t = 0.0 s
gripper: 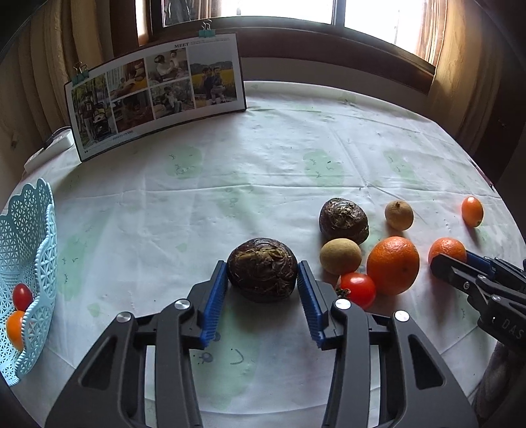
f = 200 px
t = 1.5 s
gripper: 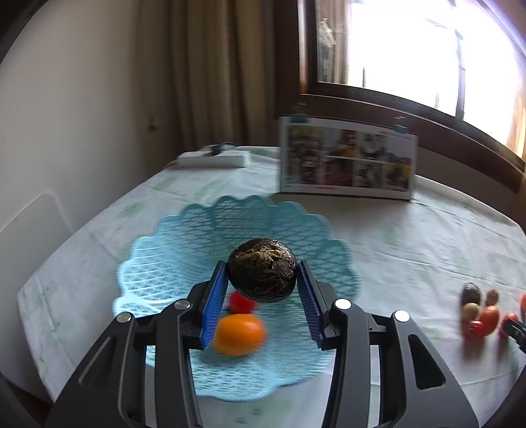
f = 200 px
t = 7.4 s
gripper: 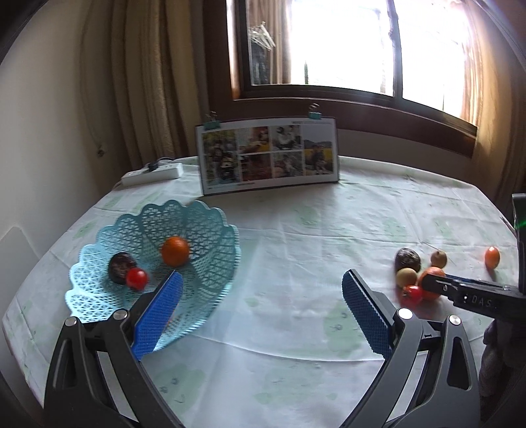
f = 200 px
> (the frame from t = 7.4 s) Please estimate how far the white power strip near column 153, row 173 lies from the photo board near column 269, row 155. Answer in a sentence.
The vector from the white power strip near column 153, row 173 to the photo board near column 269, row 155 has a length of 315 millimeters.
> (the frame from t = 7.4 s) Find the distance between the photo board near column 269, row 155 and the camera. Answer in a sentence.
The depth of the photo board near column 269, row 155 is 390 millimeters.
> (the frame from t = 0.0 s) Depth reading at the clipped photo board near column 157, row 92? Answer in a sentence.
Looking through the camera, the clipped photo board near column 157, row 92 is about 232 millimeters away.
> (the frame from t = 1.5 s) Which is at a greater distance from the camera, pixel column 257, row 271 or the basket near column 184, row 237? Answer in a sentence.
Comparing pixel column 257, row 271 with the basket near column 184, row 237, the object at greater depth is the basket near column 184, row 237.
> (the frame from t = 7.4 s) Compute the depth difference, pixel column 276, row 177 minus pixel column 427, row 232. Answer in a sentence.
The extra depth of pixel column 276, row 177 over pixel column 427, row 232 is 140 millimeters.
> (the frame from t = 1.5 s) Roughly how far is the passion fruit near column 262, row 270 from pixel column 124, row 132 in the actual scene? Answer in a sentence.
The passion fruit near column 262, row 270 and pixel column 124, row 132 sit about 763 millimeters from each other.
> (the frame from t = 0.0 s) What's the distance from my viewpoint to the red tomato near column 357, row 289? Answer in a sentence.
Relative to the camera, the red tomato near column 357, row 289 sits at a depth of 101 millimeters.
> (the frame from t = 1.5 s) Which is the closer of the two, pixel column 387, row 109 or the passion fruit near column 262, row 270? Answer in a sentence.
Comparing pixel column 387, row 109 and the passion fruit near column 262, row 270, the smaller distance from the camera belongs to the passion fruit near column 262, row 270.
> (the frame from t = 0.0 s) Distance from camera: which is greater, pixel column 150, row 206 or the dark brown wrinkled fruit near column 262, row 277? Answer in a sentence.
Looking at pixel column 150, row 206 and the dark brown wrinkled fruit near column 262, row 277, the one further back is pixel column 150, row 206.
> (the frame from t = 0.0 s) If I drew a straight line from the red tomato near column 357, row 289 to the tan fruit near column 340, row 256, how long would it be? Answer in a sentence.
Between the red tomato near column 357, row 289 and the tan fruit near column 340, row 256, the distance is 25 millimeters.
